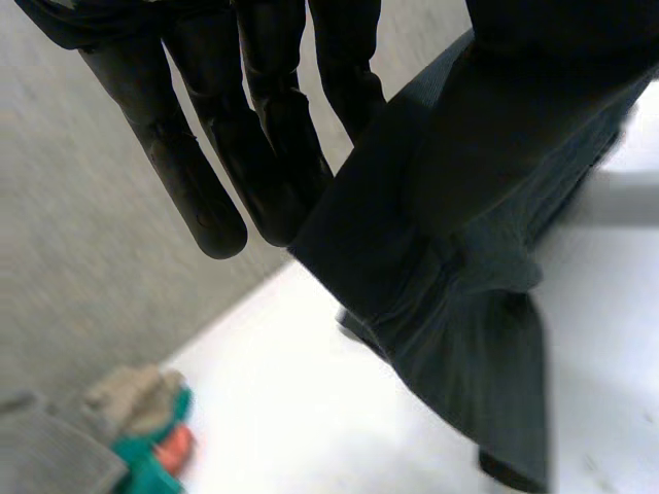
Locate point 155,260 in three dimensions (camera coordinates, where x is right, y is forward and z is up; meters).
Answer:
(-0.320, 0.738, -0.019)

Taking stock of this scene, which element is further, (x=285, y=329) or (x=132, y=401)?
(x=285, y=329)

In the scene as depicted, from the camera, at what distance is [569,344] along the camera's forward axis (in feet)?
1.149

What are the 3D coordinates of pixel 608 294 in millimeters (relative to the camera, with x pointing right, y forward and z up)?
(256, 370, -41)

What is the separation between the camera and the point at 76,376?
694mm

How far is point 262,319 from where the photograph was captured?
0.693m

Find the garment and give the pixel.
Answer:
(463,258)

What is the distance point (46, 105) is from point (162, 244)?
28.2cm

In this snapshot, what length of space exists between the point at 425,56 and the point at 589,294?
80.6 cm

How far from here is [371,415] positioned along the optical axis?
390 mm

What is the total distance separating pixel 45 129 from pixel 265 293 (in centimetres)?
45.6

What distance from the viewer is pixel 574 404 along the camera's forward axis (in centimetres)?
30.8

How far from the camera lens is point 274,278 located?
2.758 ft

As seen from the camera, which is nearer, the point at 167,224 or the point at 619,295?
the point at 619,295

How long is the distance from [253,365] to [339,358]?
0.504 feet

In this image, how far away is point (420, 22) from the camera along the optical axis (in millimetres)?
976

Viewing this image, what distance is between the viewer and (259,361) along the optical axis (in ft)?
1.896

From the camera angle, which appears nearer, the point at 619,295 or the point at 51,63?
the point at 619,295
